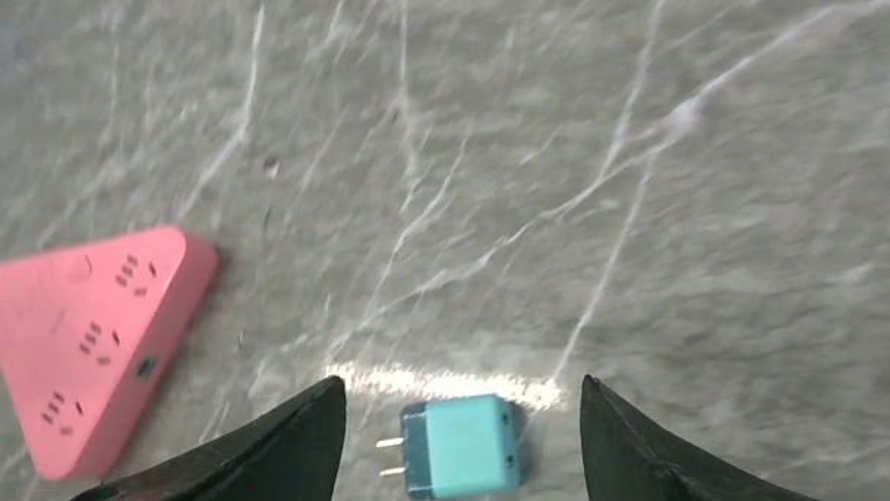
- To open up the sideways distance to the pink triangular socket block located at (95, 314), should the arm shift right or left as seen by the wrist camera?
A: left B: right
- B
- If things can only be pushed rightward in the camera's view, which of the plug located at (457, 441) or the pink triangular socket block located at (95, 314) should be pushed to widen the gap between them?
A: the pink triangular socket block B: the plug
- B
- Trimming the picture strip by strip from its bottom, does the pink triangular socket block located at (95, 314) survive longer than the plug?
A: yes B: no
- A
